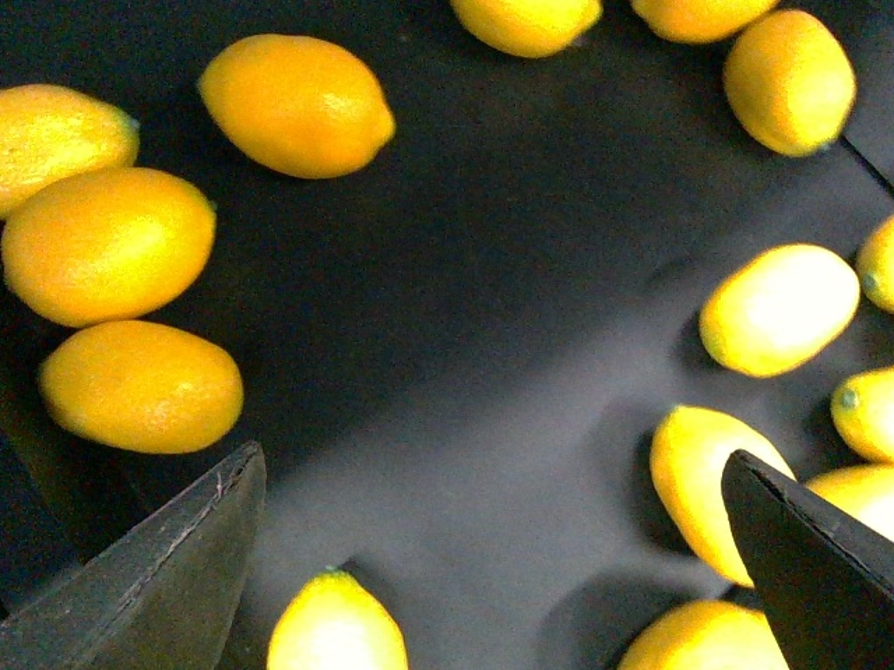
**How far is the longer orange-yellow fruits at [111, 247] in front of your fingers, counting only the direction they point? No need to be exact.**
132 millimeters

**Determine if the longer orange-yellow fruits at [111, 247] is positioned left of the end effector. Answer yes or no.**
Yes

